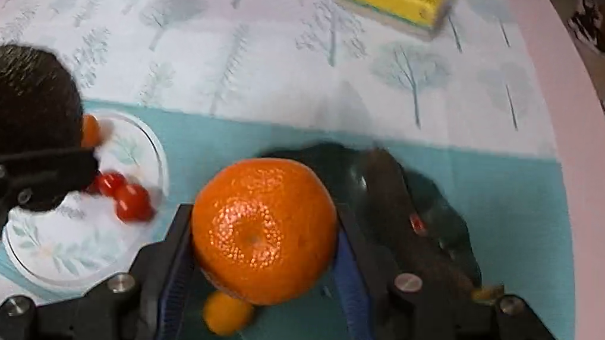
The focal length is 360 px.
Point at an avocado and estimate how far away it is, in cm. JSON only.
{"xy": [18, 99], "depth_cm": 11.2}
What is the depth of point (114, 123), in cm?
37.4
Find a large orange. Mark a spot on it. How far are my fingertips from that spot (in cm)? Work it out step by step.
Where the fingertips would meet: pixel (266, 218), depth ≈ 12.9 cm
Large orange: pixel (266, 218), depth ≈ 9.5 cm
Forward = object depth − fingertip depth = 9.5 − 12.9 = -3.4 cm
Right of the fingertips ≈ 0.0 cm
Down from the fingertips ≈ -1.0 cm
Distance = √(forward² + right² + down²) = √((-3.4)² + 0.0² + (-1.0)²) = 3.5 cm
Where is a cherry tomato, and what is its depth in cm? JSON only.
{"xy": [134, 207], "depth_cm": 28.8}
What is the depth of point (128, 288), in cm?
7.3
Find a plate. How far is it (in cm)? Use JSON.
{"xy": [68, 247], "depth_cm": 29.0}
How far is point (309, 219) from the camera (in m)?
0.097
